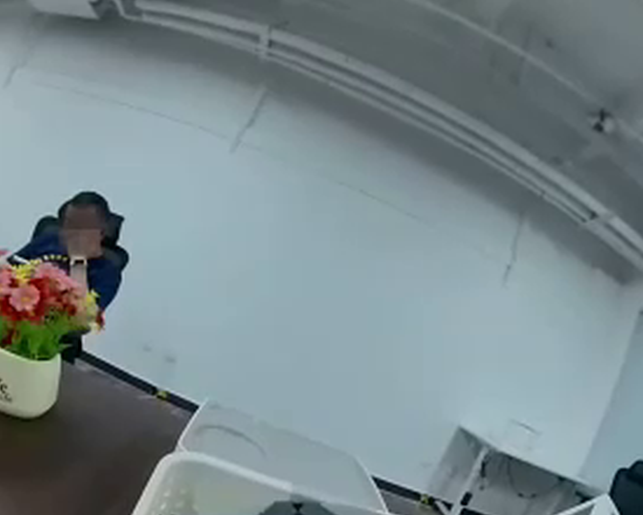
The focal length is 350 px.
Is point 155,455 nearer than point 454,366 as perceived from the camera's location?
Yes

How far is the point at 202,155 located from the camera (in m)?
2.746

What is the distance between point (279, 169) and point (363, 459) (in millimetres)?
2402

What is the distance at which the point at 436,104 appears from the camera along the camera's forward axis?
237.1 centimetres

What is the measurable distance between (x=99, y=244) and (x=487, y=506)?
3405 mm

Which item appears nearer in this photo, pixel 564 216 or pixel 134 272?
pixel 134 272

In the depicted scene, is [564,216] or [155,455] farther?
[564,216]

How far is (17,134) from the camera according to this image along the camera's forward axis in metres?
2.610

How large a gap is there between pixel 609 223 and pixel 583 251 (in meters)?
0.581

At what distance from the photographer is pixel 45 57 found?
2783 millimetres

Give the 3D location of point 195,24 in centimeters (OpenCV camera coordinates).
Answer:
(-92.0, -183.7, 246.6)

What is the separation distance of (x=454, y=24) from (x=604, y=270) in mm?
2514

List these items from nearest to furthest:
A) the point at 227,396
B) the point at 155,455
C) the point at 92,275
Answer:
the point at 155,455 → the point at 92,275 → the point at 227,396

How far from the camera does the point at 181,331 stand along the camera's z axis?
97.94 inches

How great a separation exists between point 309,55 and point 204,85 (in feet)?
3.248

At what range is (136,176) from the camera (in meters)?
2.656

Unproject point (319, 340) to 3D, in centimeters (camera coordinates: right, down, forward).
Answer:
(-1.3, 62.0, 258.5)

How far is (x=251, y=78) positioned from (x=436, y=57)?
1.546 m

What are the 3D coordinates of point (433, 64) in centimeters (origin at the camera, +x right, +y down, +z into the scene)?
(94.5, -164.4, 284.9)

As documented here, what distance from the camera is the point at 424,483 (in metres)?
2.476

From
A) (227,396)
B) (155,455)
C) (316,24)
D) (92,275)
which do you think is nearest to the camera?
(155,455)

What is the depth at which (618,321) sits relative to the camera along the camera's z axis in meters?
2.824

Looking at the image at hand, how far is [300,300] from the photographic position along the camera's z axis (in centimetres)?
262.1
